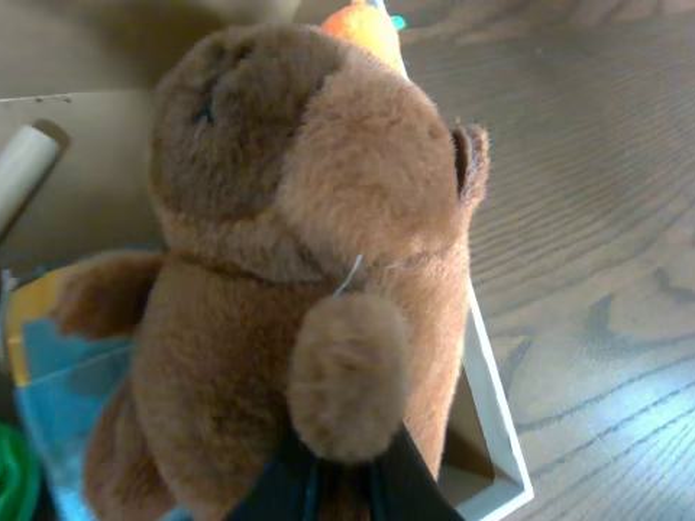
Seen from the camera, the spot at (351, 403) lies at a depth of seven centimetres.
Seen from the camera, the spot at (401, 194) lies at a depth of ten centimetres.
Seen from the camera, the spot at (660, 184) lies at a depth of thirty-four centimetres.
Seen from the camera, the spot at (87, 222) lies at a depth of nineteen centimetres.
Seen from the camera, the spot at (529, 152) lies at a depth of thirty centimetres.
